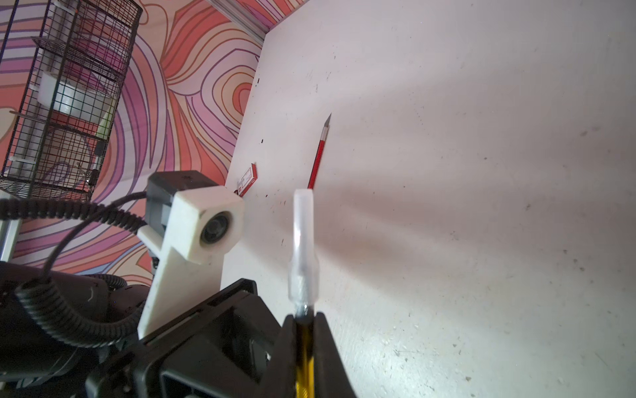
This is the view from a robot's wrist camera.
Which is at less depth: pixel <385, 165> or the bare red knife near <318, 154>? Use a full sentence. Out of pixel <385, 165> and the bare red knife near <318, 154>, closest to the camera is pixel <385, 165>.
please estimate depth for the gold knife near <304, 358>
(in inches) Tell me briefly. The depth of the gold knife near <304, 358> is 2.7 in.
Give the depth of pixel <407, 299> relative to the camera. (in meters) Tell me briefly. Pixel <407, 299> sits 0.217 m from the camera.
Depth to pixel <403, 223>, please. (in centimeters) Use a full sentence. From the viewpoint of this photo, pixel <403, 223> is 23.5 cm away.
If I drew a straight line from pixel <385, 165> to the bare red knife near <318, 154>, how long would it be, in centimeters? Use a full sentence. From pixel <385, 165> to the bare red knife near <318, 154> it is 11.9 cm.
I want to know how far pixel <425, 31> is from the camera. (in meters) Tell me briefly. The camera sees pixel <425, 31> at a depth of 0.266 m.
